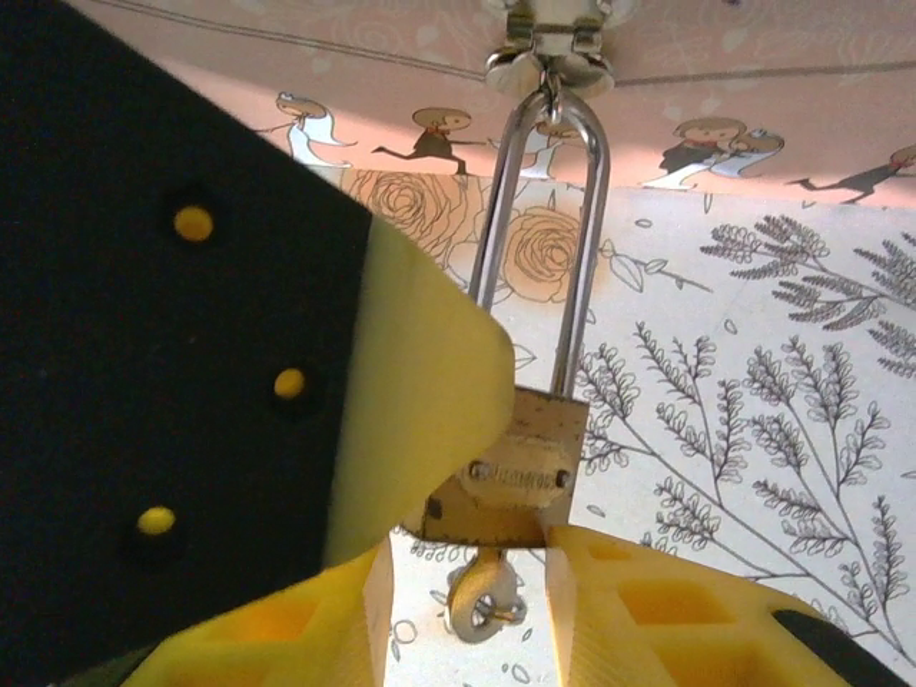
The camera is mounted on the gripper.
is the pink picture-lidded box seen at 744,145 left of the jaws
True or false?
false
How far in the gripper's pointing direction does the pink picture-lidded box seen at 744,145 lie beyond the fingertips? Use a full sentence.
The forward distance from the fingertips along the approach axis to the pink picture-lidded box seen at 744,145 is 2.5 in.
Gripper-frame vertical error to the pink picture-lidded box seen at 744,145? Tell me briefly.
Shift 2.3 in up.
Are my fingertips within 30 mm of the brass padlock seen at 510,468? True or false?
true
